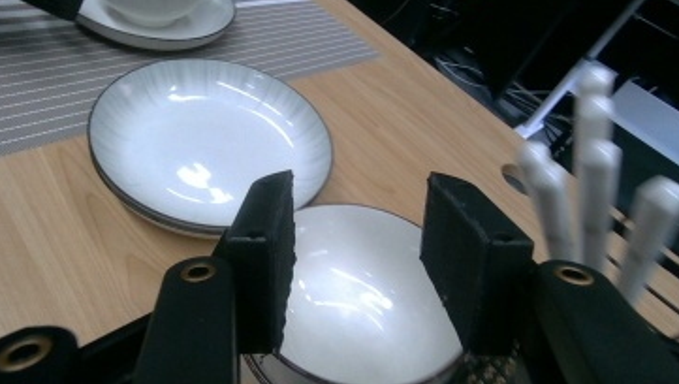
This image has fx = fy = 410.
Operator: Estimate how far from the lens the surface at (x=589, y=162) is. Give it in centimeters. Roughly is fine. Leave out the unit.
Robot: 11
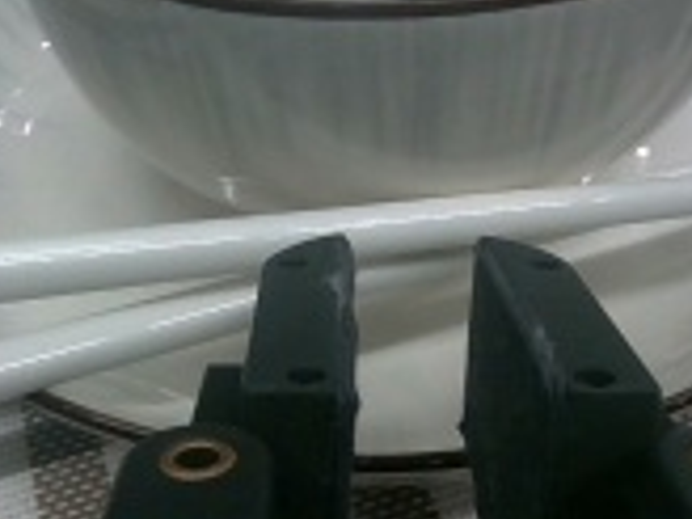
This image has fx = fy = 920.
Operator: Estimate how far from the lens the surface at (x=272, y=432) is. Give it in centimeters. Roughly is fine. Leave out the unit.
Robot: 7
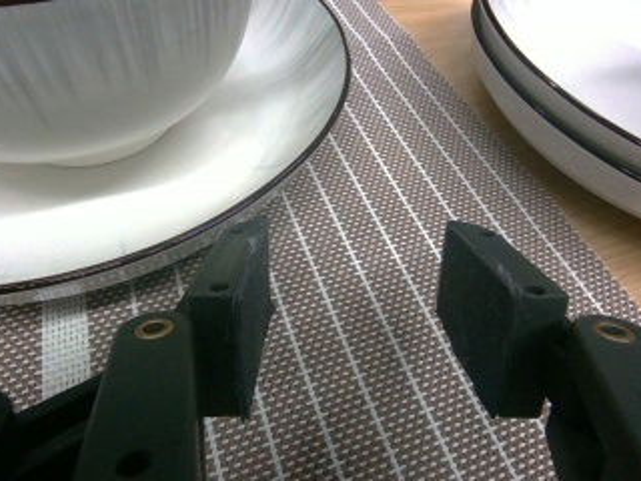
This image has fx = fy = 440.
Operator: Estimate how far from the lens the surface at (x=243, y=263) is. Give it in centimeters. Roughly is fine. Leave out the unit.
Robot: 8
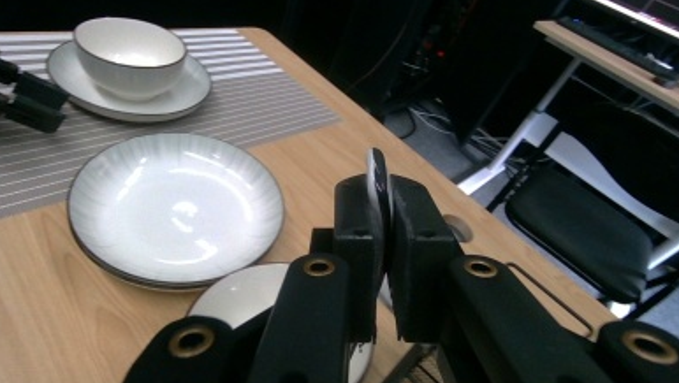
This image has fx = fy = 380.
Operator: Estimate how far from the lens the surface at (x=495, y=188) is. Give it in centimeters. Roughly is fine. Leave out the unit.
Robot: 187
